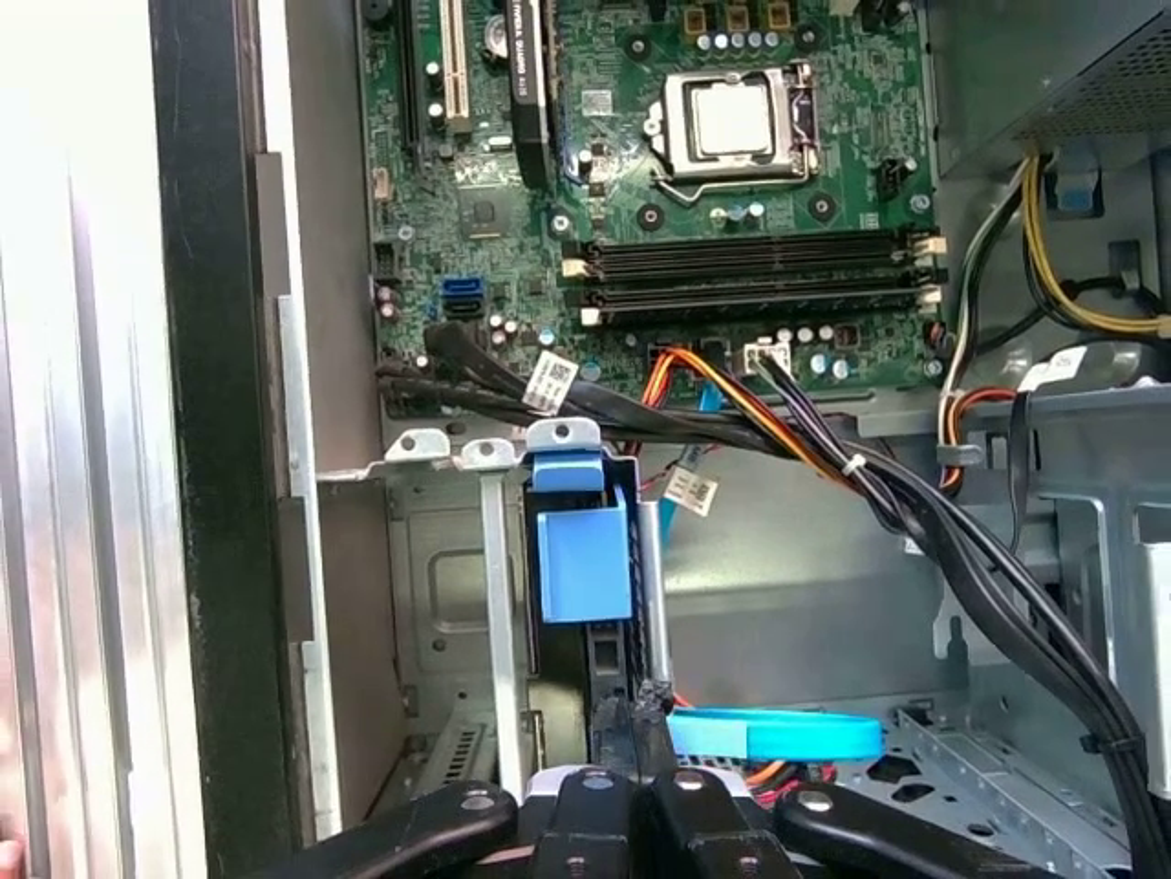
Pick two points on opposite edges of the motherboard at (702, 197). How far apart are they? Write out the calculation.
True size ~ 24.5 cm
Edges: (370, 197), (932, 197)
Size in pixels = 932 - 370 = 562 px
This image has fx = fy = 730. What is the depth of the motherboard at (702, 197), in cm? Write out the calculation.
Distance from the camera = focal length * true size / size in pixels = 730 * 24.5 / 562 = 31.8 cm
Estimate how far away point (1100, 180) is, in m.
0.329
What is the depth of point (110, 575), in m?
0.323
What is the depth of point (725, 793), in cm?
11.1
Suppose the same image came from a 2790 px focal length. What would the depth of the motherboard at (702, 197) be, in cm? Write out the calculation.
Distance from the camera = focal length * true size / size in pixels = 2790 * 24.5 / 562 = 121.6 cm
